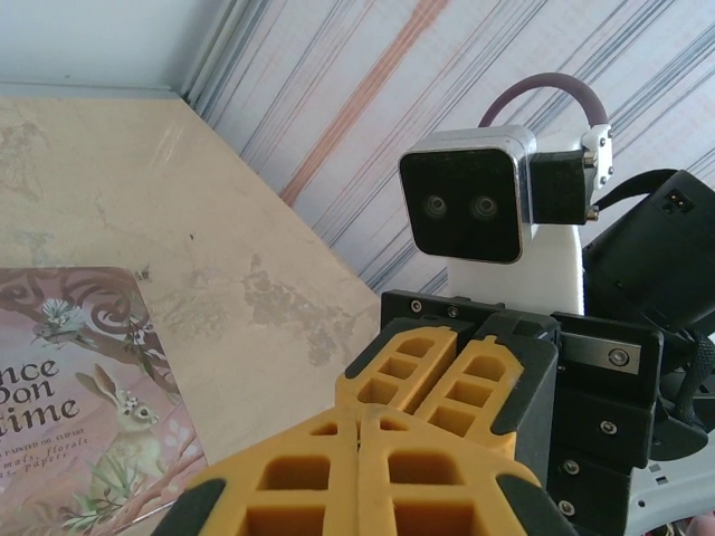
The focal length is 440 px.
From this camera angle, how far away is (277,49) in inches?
28.24

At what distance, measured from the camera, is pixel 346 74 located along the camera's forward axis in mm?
689

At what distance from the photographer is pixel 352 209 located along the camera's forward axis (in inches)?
29.77

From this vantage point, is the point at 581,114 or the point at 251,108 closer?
the point at 581,114

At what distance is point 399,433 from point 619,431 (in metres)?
0.10

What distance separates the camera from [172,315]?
0.44 m

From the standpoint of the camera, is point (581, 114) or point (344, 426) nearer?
point (344, 426)

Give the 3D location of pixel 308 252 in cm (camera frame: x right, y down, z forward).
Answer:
(-6.8, -1.9, 67.0)

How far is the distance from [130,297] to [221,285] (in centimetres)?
18.9

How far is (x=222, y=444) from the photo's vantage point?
38.3 centimetres

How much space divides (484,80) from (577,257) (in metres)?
0.55

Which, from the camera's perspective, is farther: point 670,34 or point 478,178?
point 670,34

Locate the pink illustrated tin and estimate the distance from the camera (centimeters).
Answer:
(78, 412), 25.0 centimeters

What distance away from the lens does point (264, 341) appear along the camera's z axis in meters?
0.49

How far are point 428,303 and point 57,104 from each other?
1.911ft

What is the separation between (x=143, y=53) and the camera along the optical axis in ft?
2.36

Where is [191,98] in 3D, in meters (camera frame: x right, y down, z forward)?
(-0.295, -0.304, 0.790)

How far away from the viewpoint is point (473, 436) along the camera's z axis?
103 mm
